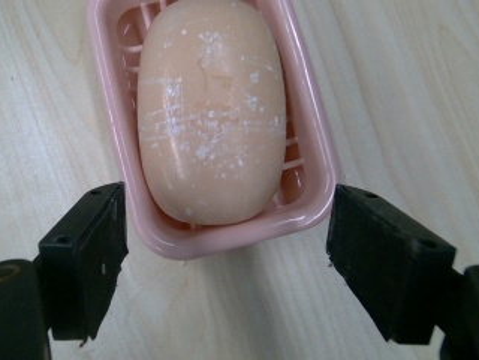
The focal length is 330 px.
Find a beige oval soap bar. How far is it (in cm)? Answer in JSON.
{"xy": [210, 101], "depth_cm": 11.8}
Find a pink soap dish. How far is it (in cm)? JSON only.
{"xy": [120, 18], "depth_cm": 13.8}
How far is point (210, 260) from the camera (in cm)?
15.8
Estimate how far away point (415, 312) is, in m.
0.07
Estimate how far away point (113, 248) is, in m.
0.09
